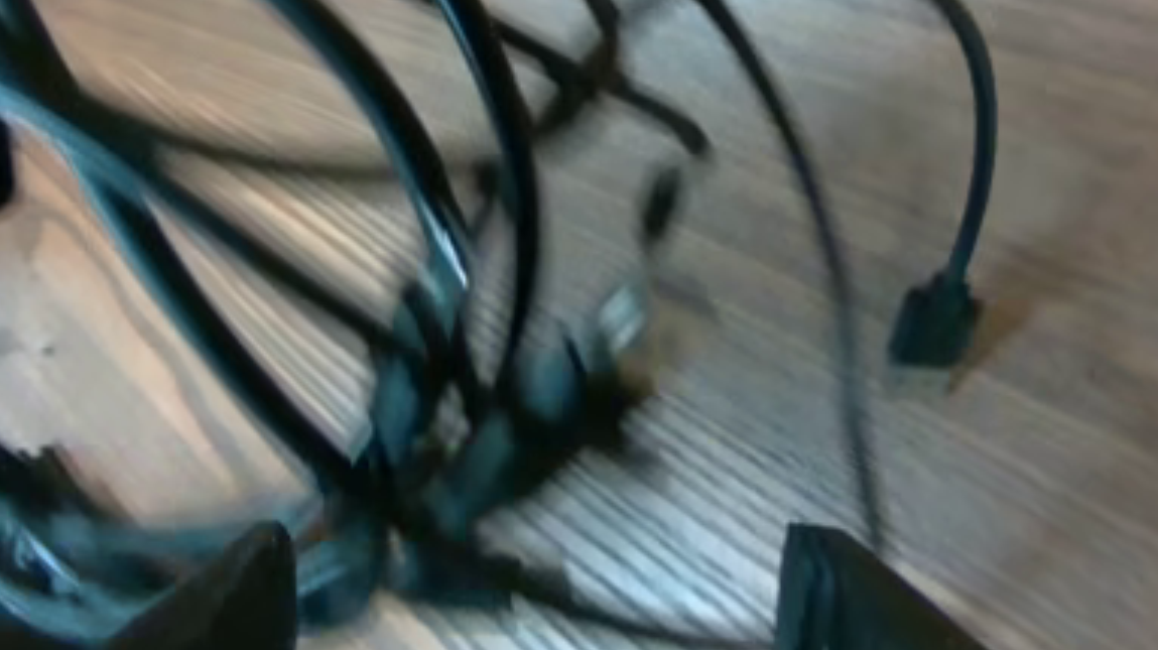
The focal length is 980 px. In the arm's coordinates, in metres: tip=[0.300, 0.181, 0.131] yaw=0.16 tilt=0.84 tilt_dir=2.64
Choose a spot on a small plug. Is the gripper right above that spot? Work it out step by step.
Small plug: pixel (935, 321)
Spot straight below the gripper: (1012, 410)
Gap right in the image ≈ -0.015 m
Gap up in the image ≈ 0.018 m
Image right, in the arm's axes = (cos(yaw), sin(yaw)) = (cos(0.16), sin(0.16)) = (0.987, 0.159)
Image up, in the arm's axes = (-sin(yaw), cos(yaw)) = (-0.159, 0.987)
Move = gap right · image right + gap up · image up = -0.015 · (0.987, 0.159) + 0.018 · (-0.159, 0.987) = (-0.018, 0.015) m
New position = tip + move = (0.300, 0.181) + (-0.018, 0.015) = (0.282, 0.196) m
Length of the move = √((-0.018)² + 0.015²) = 0.023 m
Lined up (within 0.02 m)? 0.023 ≥ 0.02, so no
